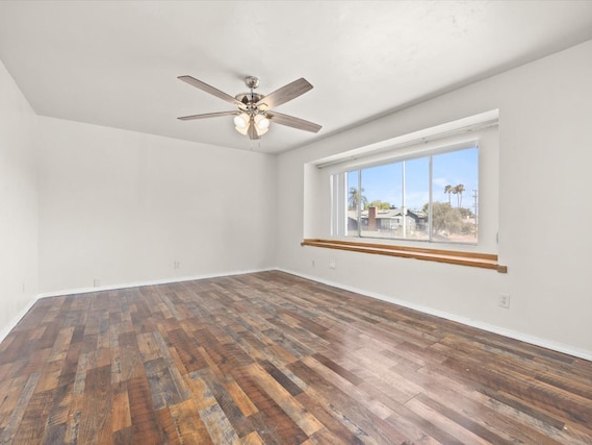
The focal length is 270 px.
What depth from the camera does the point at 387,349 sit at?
2315 millimetres

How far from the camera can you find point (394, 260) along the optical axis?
366 cm

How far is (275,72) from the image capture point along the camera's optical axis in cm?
263

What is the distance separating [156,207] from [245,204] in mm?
1658

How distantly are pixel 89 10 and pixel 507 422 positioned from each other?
12.1 feet

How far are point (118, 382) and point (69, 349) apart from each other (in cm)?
90

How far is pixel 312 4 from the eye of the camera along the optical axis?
183 cm

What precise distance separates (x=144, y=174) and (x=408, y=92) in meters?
4.21

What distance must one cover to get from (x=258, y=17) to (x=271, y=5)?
14 centimetres

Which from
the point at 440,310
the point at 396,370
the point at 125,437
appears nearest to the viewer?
the point at 125,437

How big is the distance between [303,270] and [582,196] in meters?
4.03

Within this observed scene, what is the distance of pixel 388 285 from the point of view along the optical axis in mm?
3734

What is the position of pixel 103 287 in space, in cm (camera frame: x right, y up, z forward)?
(-302, -101, 433)

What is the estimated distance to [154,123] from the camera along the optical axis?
416cm

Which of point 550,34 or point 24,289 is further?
point 24,289

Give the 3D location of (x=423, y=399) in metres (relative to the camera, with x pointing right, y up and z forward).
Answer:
(0.79, -1.09, 1.66)

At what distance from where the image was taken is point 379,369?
2.01m

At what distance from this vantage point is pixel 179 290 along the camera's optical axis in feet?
14.1

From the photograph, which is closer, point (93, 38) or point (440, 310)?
point (93, 38)

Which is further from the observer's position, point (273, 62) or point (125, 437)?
point (273, 62)

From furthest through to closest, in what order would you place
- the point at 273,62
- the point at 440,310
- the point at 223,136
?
the point at 223,136, the point at 440,310, the point at 273,62

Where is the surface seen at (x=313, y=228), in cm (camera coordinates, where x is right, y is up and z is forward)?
(37, -13, 558)

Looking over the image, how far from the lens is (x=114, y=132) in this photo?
4412 millimetres
